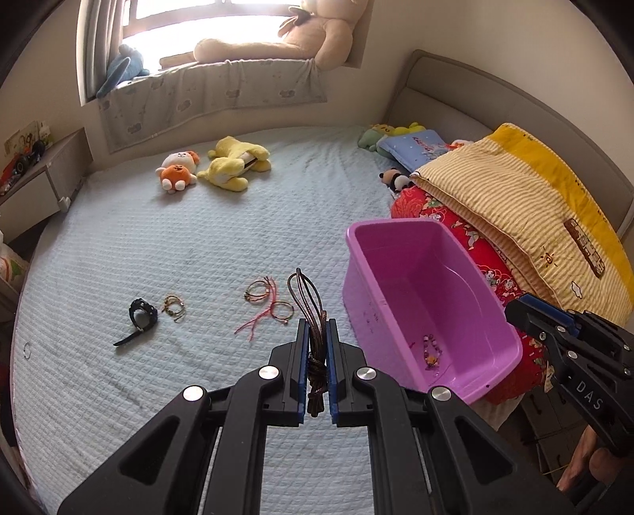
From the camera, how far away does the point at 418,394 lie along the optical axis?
7.2cm

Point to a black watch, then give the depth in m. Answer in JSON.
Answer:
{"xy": [139, 321], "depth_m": 0.424}

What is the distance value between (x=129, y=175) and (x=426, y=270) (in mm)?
1160

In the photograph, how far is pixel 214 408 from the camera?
0.064 meters

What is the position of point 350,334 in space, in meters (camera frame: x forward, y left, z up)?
(0.492, -0.070, -0.146)

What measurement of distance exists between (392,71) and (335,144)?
27.90 inches

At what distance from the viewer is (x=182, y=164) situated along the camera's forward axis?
2.313 feet

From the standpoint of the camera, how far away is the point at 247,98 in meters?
0.944

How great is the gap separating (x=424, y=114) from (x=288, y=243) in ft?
3.539

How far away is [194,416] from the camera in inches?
2.15

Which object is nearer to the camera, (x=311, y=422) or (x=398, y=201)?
(x=311, y=422)

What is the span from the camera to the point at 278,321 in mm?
491

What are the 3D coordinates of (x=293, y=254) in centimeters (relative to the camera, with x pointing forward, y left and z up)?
(61.4, 6.0, 2.7)

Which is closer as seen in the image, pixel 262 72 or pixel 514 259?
pixel 514 259

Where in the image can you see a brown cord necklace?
(313, 316)

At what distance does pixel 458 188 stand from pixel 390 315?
1.166 feet

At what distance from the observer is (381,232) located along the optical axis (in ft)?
1.532

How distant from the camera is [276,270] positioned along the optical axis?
1.878 ft

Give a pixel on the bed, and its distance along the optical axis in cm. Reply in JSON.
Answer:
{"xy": [158, 245], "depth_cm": 56.1}

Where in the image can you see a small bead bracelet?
(432, 352)

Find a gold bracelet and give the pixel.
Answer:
(174, 307)

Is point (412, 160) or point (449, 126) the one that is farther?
point (449, 126)
